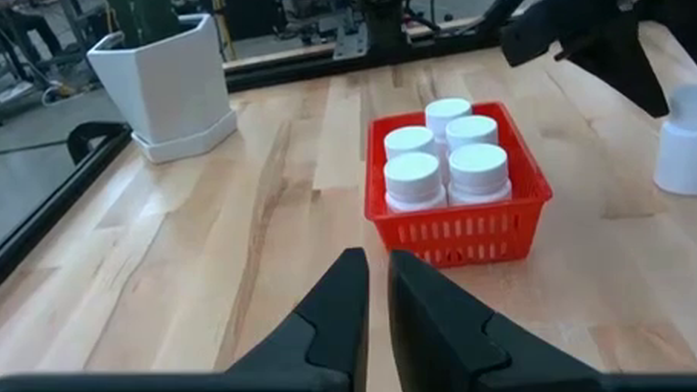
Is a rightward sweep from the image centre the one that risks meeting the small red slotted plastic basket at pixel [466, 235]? yes
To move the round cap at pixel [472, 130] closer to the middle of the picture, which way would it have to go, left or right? left
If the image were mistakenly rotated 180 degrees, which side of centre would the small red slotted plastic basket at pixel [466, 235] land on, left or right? left
